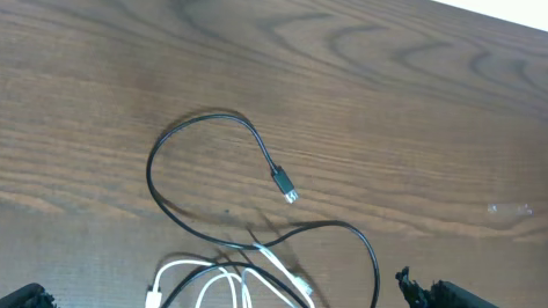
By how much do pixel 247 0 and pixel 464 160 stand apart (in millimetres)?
373

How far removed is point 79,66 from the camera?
39.0 centimetres

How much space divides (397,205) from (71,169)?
39.5cm

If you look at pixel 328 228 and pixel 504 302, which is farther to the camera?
pixel 504 302

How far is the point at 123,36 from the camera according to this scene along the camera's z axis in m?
0.415

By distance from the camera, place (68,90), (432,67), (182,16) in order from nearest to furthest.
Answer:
(68,90)
(182,16)
(432,67)

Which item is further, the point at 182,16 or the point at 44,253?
the point at 182,16

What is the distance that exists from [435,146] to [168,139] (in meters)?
0.365

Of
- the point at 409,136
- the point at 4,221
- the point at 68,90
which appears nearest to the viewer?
the point at 4,221

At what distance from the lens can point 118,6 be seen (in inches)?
16.51

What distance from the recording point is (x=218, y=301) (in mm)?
394

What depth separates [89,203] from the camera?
36.7 cm

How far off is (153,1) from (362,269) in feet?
1.331

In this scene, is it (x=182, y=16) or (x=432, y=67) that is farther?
(x=432, y=67)

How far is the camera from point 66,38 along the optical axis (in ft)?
1.283

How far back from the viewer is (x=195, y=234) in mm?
388

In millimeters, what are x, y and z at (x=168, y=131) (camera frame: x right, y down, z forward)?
(-117, -25, 410)

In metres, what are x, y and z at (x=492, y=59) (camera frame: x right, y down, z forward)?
(0.338, -0.146, 0.621)

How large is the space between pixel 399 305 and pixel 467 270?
120 millimetres

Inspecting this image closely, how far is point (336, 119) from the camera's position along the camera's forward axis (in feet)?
1.623

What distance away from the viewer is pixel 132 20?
1.386 feet

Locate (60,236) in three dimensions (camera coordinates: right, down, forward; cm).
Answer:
(-21.1, 8.2, 35.1)

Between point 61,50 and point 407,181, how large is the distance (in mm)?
447
